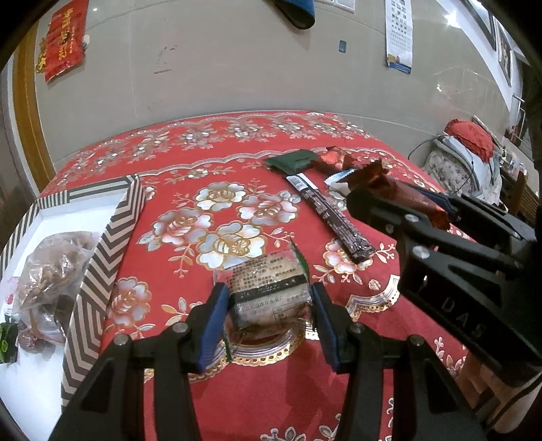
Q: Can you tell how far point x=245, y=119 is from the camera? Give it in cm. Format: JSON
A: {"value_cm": 46.5}
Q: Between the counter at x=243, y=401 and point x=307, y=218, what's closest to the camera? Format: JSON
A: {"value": "counter at x=243, y=401"}
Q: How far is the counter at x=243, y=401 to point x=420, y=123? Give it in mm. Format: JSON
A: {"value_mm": 1241}
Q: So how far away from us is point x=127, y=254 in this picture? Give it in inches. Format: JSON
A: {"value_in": 6.3}
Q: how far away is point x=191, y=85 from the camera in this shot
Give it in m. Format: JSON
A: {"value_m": 0.443}
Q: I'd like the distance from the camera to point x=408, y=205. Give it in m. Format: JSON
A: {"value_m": 0.097}
